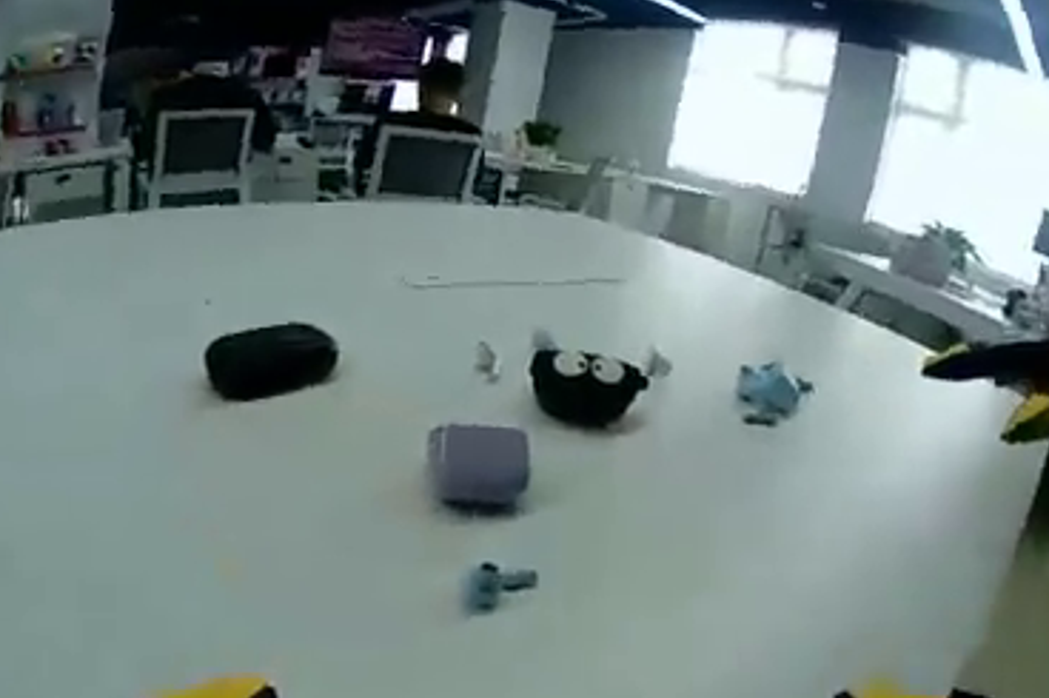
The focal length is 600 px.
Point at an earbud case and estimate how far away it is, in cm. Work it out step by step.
Location: (480, 462)
Edges: (429, 470), (528, 470)
Span in the image = 528 − 429 = 99 px
Actual span ≈ 4.7 cm
Distance = focal length × actual span / span in the image = 600 × 4.7 / 99 = 28.5 cm
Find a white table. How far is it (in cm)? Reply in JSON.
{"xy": [55, 548], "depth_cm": 18.9}
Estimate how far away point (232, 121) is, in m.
2.072
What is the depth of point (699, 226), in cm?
484.8
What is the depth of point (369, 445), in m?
0.318
